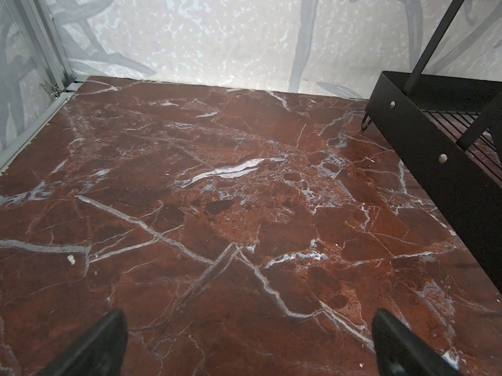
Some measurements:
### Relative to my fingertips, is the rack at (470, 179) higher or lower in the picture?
Higher.

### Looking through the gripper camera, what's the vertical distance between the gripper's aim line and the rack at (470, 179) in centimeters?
Up by 0.5 cm.

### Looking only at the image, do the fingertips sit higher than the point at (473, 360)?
Yes.

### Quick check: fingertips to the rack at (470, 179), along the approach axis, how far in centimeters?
11.3 cm.

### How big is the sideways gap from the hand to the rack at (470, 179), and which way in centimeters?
Right by 17.5 cm.

